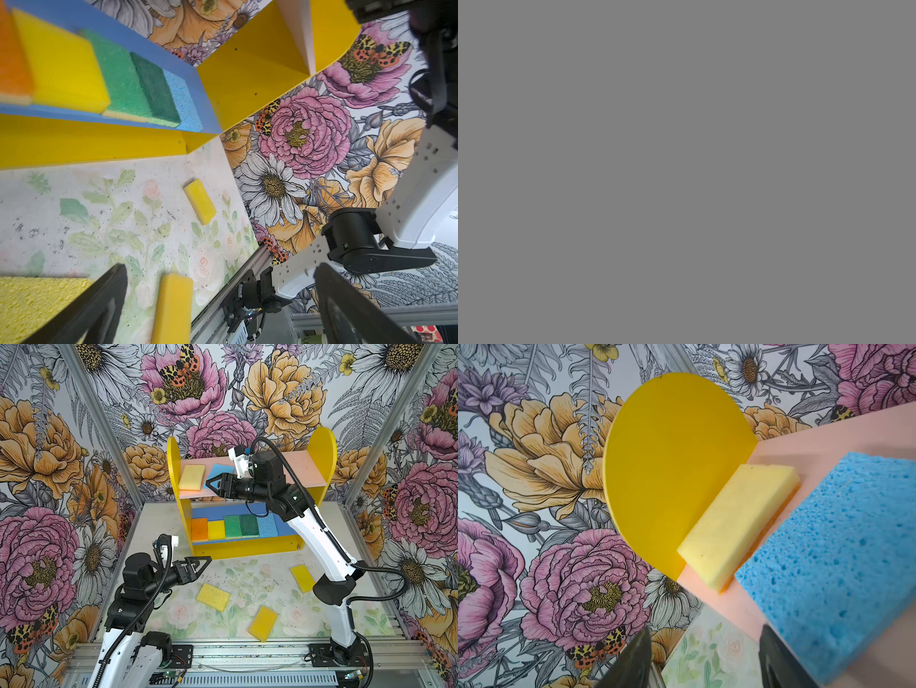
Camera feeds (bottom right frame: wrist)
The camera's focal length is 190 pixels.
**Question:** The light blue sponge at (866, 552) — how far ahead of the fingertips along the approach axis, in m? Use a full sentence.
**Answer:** Along the tool axis, the light blue sponge at (866, 552) sits beyond the tool tip by 0.018 m.

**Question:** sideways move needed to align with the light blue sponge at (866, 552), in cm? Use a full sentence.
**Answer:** The lateral offset of the light blue sponge at (866, 552) from the gripper fingertips is 8.2 cm right.

